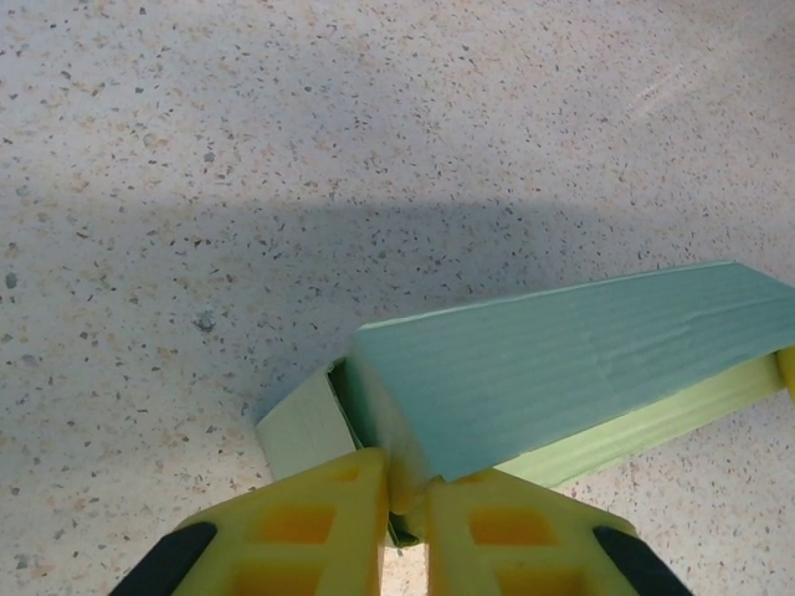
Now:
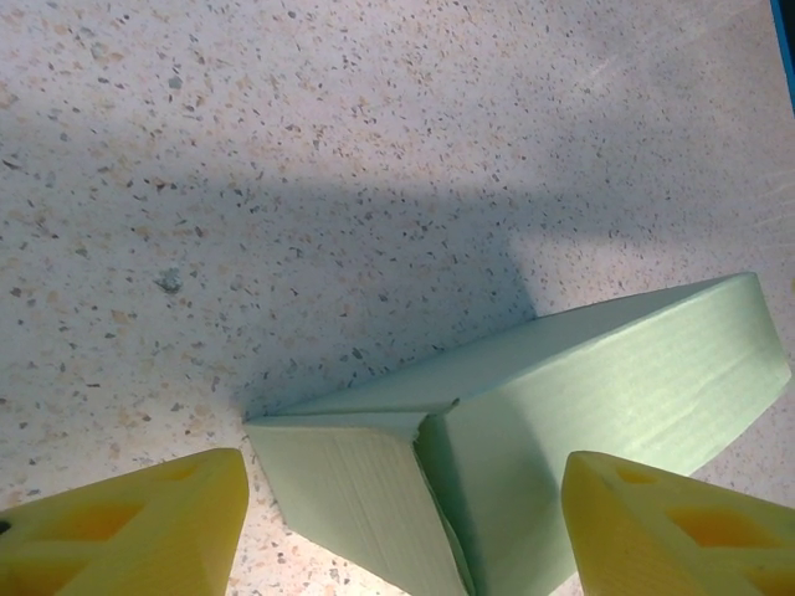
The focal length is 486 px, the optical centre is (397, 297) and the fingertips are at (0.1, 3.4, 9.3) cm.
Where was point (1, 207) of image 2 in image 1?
[74, 269]
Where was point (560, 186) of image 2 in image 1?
[579, 213]
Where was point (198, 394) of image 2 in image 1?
[229, 418]
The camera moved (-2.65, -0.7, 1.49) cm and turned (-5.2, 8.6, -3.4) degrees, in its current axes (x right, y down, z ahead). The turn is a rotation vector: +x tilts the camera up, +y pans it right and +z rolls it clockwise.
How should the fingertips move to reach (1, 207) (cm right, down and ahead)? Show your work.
Same point in image 1: (74, 269)
Lens distortion: small
Without the rotation = (74, 269) rotated by (5.2, -8.6, 3.4) degrees = (-45, 194)
Shift in x = -45 - 1 = -46 px
Pixels from centre = -45 - 397 = -442 px
Depth = (focal length × move right - pixels from centre × move ahead) / shift = (486 × (-2.65) - (-442) × 1.49) / (-46) = (-1287.9 - (-658.58)) / (-46) = -629.32 / (-46) = 13.7 cm
Right of the camera ≈ -11.3 cm
Down from the camera ≈ -2.6 cm
From the fingertips = (right, down, depth) - fingertips = (-11.3, -2.6, 13.7) - (0.1, 3.4, 9.3) = (-11.4, -6.0, 4.4) cm
Between the fingers? no
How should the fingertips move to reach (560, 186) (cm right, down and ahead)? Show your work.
Same point in image 1: (579, 213)
Lens distortion: small
Without the rotation = (579, 213) rotated by (5.2, -8.6, 3.4) degrees = (508, 180)
Shift in x = 508 - 560 = -52 px
Pixels from centre = 508 - 397 = 111 px
Depth = (focal length × move right - pixels from centre × move ahead) / shift = (486 × (-2.65) - 111 × 1.49) / (-52) = (-1287.9 - 165.39) / (-52) = -1453.29 / (-52) = 27.9 cm
Right of the camera = (x - centre x) × depth / focal length = (560 - 397) × 27.9 / 486 = 9.4 cm
Down from the camera = (y - centre y) × depth / focal length = (186 - 297) × 27.9 / 486 = -6.4 cm
From the fingertips = (right, down, depth) - fingertips = (9.4, -6.4, 27.9) - (0.1, 3.4, 9.3) = (9.3, -9.8, 18.6) cm
Between the fingers? no
